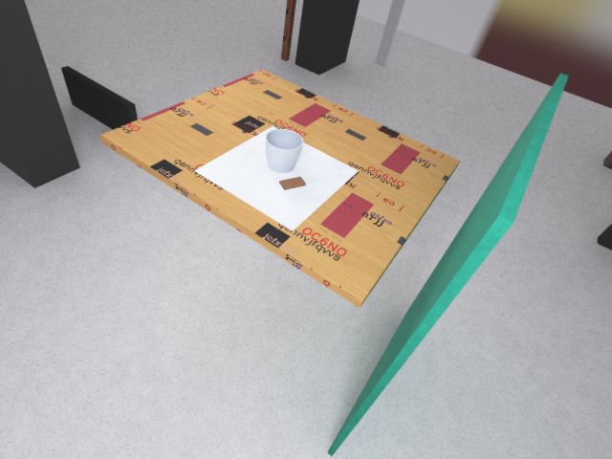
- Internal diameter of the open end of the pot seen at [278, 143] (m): 0.10 metres
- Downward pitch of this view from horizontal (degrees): 45°
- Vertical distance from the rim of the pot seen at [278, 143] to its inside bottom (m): 0.08 metres
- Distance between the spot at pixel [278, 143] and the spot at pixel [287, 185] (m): 0.15 metres
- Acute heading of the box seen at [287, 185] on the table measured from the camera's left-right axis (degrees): 28°
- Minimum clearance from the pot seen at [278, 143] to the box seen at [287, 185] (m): 0.03 metres
